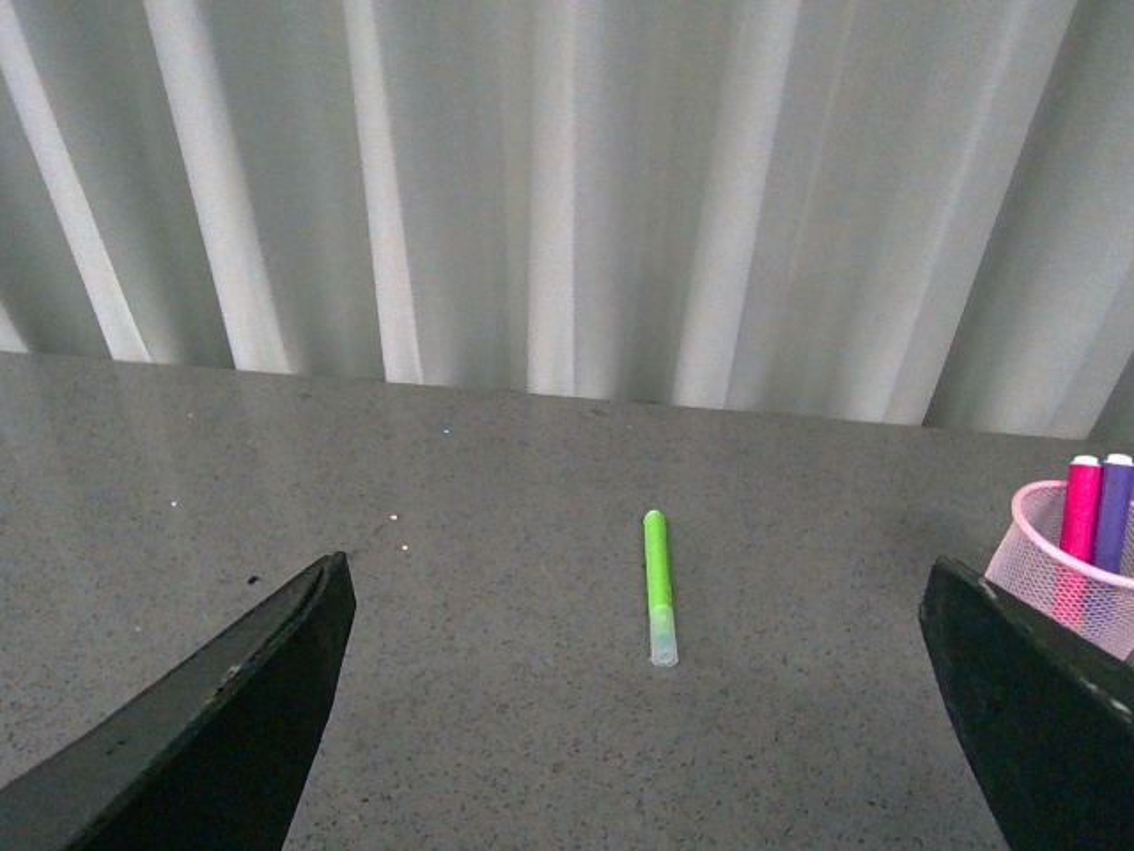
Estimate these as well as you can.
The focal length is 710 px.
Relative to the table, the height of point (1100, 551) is 6.8 centimeters.
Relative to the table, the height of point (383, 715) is 0.0 centimeters.
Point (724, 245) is 16.5 centimeters above the table.
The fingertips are 26.0 centimeters off the table.
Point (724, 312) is 10.6 centimeters above the table.
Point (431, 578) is 0.0 centimeters above the table.
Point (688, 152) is 23.3 centimeters above the table.
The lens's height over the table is 33.1 centimeters.
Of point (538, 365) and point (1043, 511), point (538, 365) is lower.
